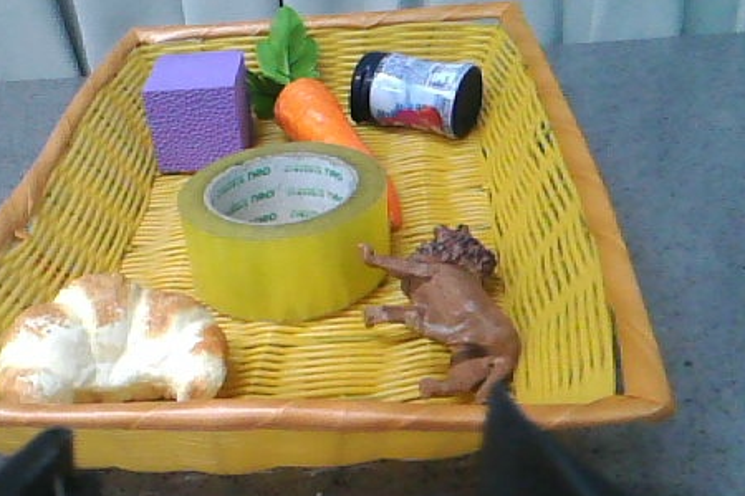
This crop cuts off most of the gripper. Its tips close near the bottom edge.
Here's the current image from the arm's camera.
**The purple block at 196,98 — depth in m? Leave out the unit.**
0.514

**Need the left-right offset of the roll at 298,194 wrt the fingertips. Report lengths in m. Leave out the unit. Positive means right.**
0.013

**So how far away from us is the roll at 298,194 in this picture in m? Leave out the unit.**
0.475

**To center the gripper on the purple block at 196,98, go left or right?**
left

**How far is the basket at 111,214 beyond where the jaws currently end, along the gripper axis in m? Leave out the unit.**
0.376

